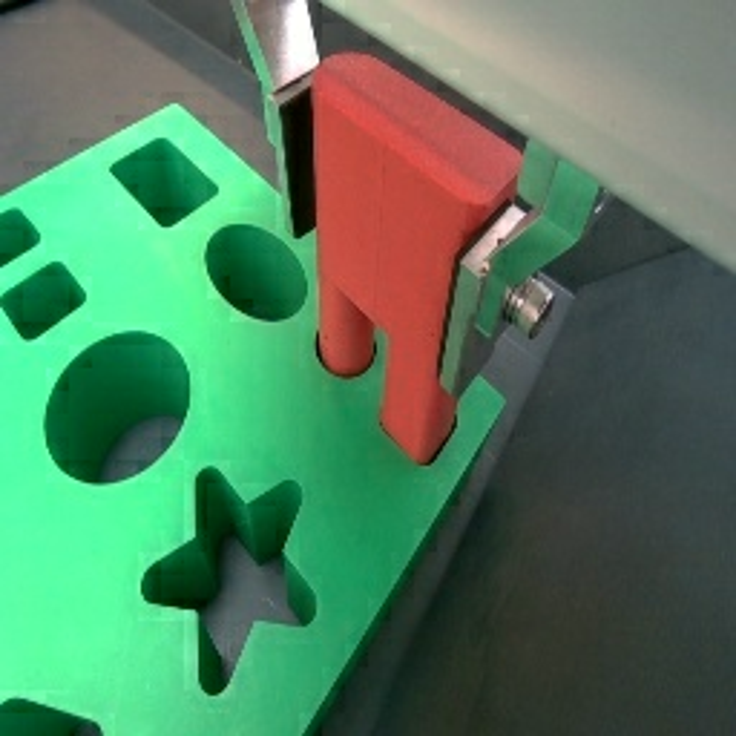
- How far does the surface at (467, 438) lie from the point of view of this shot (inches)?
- 7.1 in
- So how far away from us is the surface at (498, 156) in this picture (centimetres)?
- 11.4 cm
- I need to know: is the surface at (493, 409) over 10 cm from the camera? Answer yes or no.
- yes
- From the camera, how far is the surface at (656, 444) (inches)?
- 6.8 in
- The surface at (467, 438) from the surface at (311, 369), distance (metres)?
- 0.067 m
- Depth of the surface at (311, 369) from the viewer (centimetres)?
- 18.7 cm
